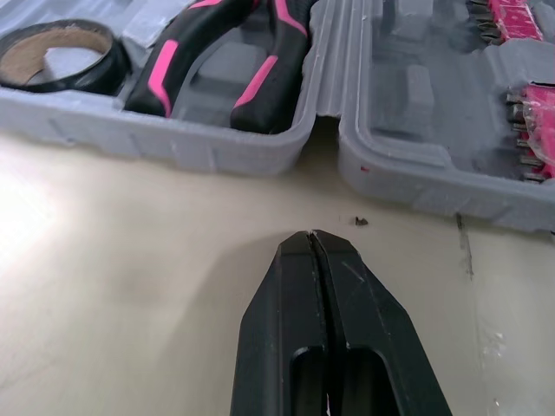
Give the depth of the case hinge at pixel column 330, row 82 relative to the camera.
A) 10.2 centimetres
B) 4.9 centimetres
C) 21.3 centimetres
A)
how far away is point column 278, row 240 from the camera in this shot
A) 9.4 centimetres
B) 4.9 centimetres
A)
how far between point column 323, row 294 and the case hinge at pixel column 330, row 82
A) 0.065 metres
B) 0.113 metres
A)
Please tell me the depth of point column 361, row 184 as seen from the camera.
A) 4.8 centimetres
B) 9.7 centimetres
B)
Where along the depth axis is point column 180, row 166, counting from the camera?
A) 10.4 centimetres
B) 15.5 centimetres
A)
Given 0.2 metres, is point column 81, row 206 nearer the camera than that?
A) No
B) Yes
B)
